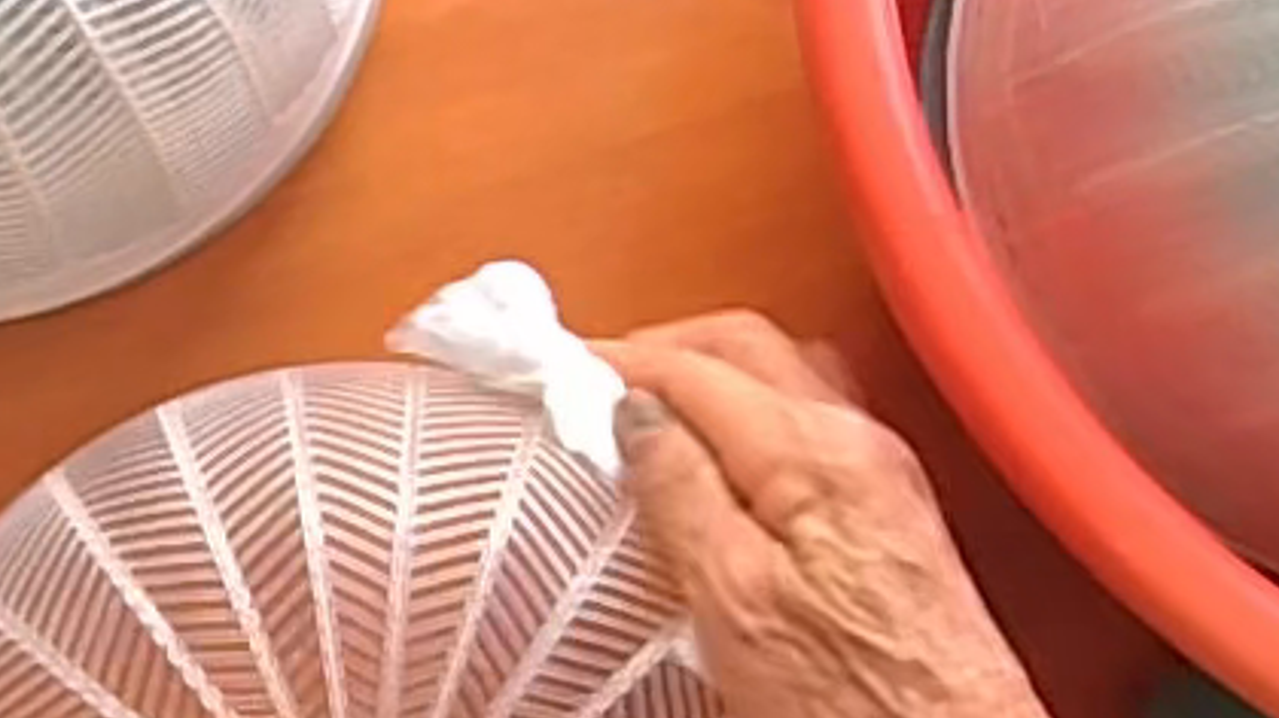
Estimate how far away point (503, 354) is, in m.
0.386
